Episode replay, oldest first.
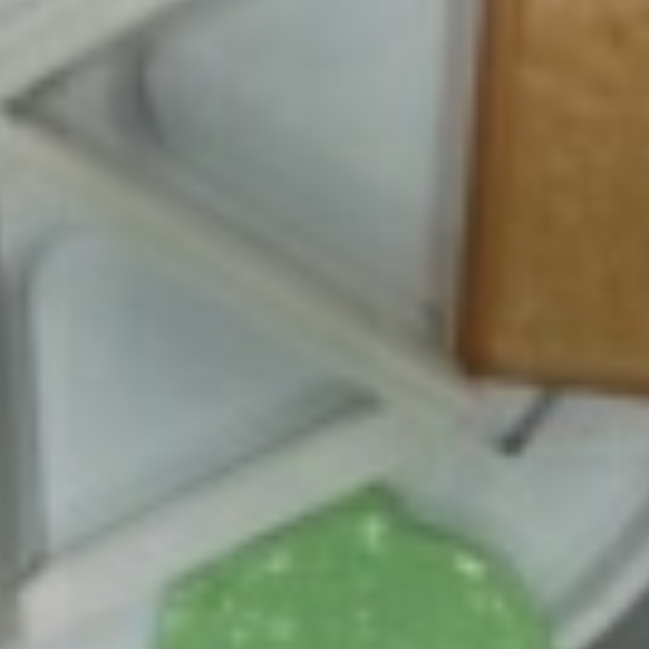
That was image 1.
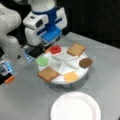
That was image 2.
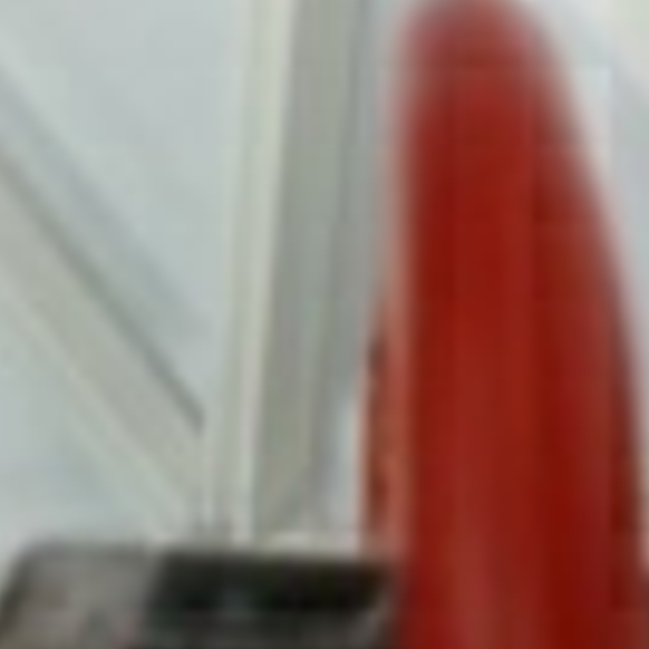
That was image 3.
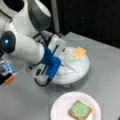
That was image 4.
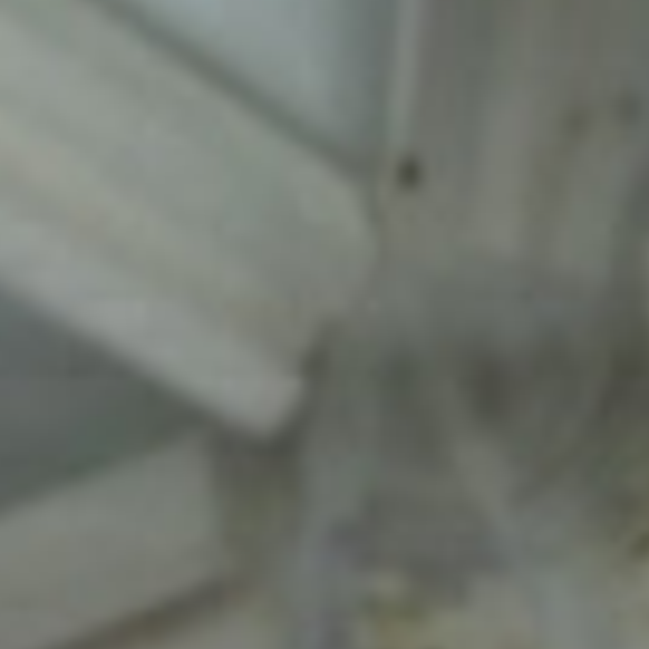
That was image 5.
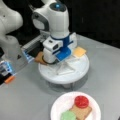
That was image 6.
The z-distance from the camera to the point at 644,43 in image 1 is 20.6 cm.
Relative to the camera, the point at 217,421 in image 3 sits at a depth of 16.0 cm.
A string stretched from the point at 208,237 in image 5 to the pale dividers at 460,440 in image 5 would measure 1.9 cm.
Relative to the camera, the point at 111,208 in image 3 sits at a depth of 18.6 cm.
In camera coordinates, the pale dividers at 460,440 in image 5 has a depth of 6.7 cm.
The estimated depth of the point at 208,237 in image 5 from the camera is 5.3 cm.
